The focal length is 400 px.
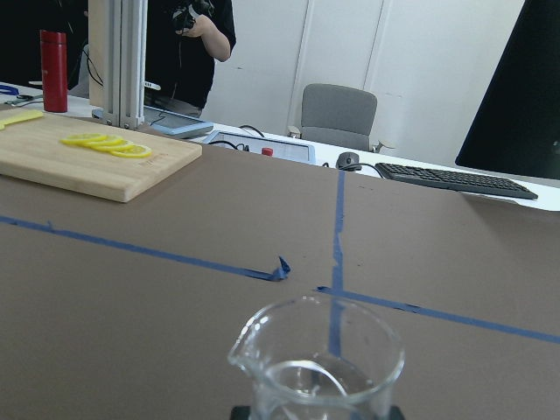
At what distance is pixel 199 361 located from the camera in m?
0.253

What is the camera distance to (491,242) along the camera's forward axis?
1.693ft

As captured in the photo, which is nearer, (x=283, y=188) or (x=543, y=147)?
(x=283, y=188)

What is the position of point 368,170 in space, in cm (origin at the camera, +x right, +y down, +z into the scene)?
(25.2, -11.0, 116.3)

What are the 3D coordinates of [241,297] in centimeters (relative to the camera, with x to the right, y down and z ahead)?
(-3.2, 7.1, 32.2)

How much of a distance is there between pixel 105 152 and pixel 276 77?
2103 mm

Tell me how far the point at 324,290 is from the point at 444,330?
101 mm

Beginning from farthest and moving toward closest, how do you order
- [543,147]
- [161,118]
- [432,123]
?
[432,123] > [161,118] > [543,147]

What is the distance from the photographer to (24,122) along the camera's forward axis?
61.4 centimetres

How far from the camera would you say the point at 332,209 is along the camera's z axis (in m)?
0.536

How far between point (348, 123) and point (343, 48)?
45.7 centimetres

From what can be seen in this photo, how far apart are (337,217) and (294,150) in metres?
0.614

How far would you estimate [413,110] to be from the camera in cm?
247.6

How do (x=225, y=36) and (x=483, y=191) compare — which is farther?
(x=225, y=36)

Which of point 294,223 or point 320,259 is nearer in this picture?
point 320,259

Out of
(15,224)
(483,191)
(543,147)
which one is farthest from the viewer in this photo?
(483,191)

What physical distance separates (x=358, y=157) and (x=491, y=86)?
1.563 ft

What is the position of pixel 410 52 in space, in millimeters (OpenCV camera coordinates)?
(758, -911, 2365)

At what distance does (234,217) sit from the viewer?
1.518 feet

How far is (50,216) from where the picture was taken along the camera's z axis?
1.294ft

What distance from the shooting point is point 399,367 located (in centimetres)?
18.8

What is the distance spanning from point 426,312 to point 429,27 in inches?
93.39

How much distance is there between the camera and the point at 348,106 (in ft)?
7.628
